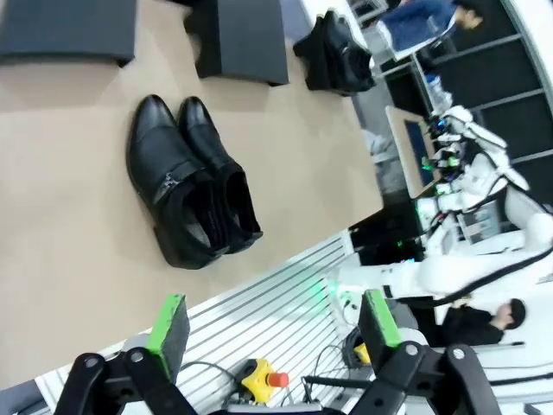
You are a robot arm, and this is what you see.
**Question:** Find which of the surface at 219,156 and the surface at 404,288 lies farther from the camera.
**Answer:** surface at 404,288

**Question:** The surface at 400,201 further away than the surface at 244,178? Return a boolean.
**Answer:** True

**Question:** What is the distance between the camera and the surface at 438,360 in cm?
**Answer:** 9.9

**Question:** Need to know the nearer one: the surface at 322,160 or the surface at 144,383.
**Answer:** surface at 144,383

